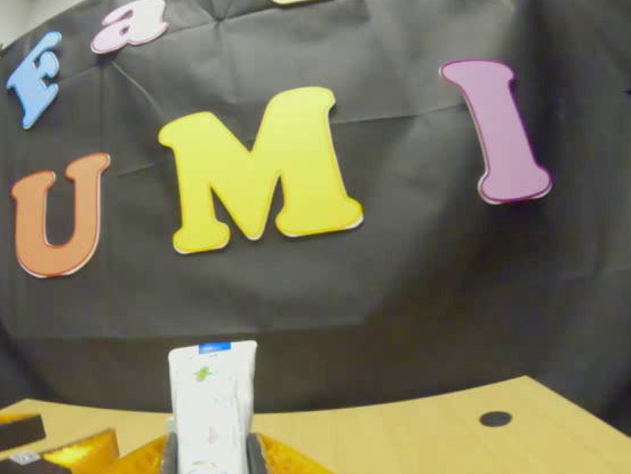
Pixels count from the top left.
Is the separation between the surface at (x=173, y=448) and the camera under 2 inches? Answer: Nope
Is the separation between the surface at (x=274, y=207) and the camera under 50 inches? Answer: Yep
Is the separation between the surface at (x=367, y=40) and the camera under 10 inches? Answer: Nope
Is the separation between the surface at (x=117, y=338) and the camera under 50 inches? Answer: Yep
Is the separation between the surface at (x=457, y=227) and the camera under 12 inches? Answer: Nope
